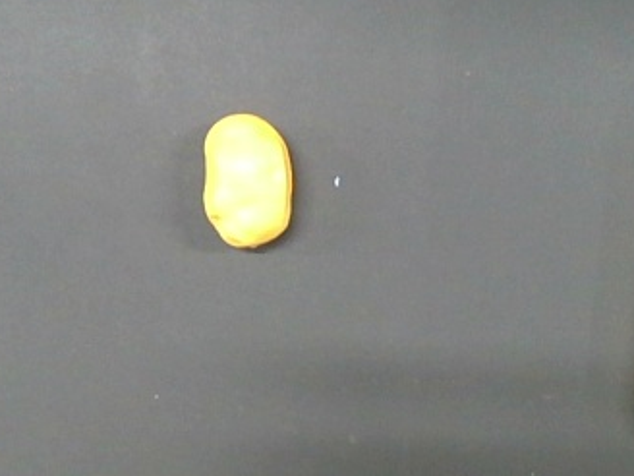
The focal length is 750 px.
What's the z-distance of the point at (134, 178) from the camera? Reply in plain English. Looking through the camera, the point at (134, 178) is about 56.8 centimeters away.
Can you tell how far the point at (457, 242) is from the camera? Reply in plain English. Along the camera's viewing axis, the point at (457, 242) is 58.3 centimeters out.
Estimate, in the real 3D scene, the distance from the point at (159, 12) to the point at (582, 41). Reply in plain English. The vector from the point at (159, 12) to the point at (582, 41) has a length of 31.0 centimeters.
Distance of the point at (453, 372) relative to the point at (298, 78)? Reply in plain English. The point at (298, 78) and the point at (453, 372) sit about 25.5 centimeters from each other.
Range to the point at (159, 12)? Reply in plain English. From the viewpoint of this photo, the point at (159, 12) is 55.7 centimeters away.
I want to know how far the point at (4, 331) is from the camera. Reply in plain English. The z-distance from the camera to the point at (4, 331) is 57.4 centimeters.
